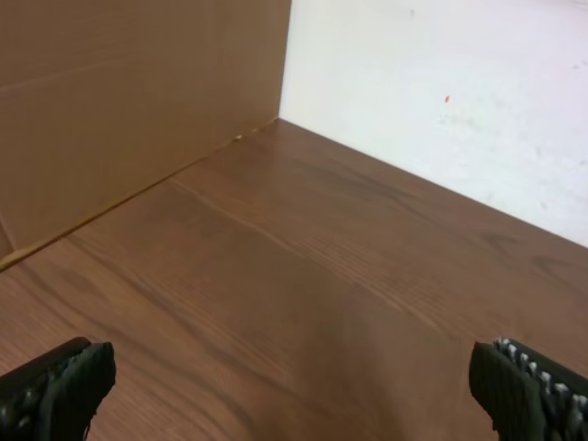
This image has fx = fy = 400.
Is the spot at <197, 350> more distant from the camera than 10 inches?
yes
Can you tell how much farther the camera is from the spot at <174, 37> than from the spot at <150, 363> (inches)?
5.4 inches
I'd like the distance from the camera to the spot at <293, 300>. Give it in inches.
20.9 inches
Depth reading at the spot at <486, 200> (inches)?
29.9 inches
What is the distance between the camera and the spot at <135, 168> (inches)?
24.9 inches
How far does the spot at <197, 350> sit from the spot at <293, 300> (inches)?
5.5 inches
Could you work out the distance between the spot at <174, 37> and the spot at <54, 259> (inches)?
14.0 inches
